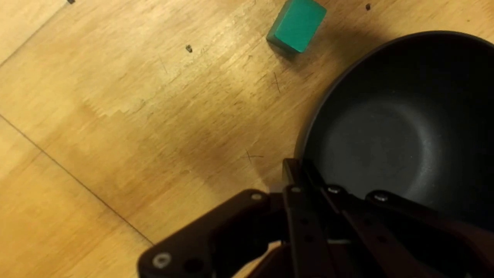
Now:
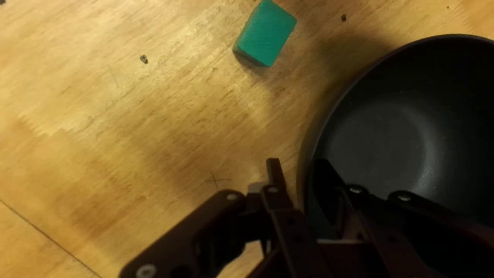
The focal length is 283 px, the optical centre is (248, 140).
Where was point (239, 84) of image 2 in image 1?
[271, 70]
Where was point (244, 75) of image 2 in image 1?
[277, 62]
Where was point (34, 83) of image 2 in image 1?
[97, 71]
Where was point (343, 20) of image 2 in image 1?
[367, 9]
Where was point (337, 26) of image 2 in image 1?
[362, 14]
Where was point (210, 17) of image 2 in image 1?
[247, 10]
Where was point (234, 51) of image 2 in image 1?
[268, 39]
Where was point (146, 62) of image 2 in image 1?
[190, 51]
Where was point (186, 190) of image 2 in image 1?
[224, 166]
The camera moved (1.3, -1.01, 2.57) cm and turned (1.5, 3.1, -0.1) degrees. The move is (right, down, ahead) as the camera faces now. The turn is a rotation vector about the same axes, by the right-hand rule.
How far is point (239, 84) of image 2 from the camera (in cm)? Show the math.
In image 1: (271, 70)
Lens distortion: small
Corrected for the turn = (271, 70) rotated by (-1.5, -3.1, 0.1) degrees = (256, 78)
Parallax in x = 256 - 239 = 17 px
Pixels from centre = 256 - 248 = 8 px
Depth = (focal length * move right - pixels from centre * move ahead) / parallax = (283 * 1.3 - 8 * 2.57) / 17 = (367.9 - 20.56) / 17 = 347.34 / 17 = 20.4 cm
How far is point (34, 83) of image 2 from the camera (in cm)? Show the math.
In image 1: (97, 71)
Lens distortion: small
Corrected for the turn = (97, 71) rotated by (-1.5, -3.1, 0.1) degrees = (78, 77)
Parallax in x = 78 - 34 = 44 px
Pixels from centre = 78 - 248 = -170 px
Depth = (focal length * move right - pixels from centre * move ahead) / parallax = (283 * 1.3 - (-170) * 2.57) / 44 = (367.9 - (-436.9)) / 44 = 804.8 / 44 = 18.3 cm
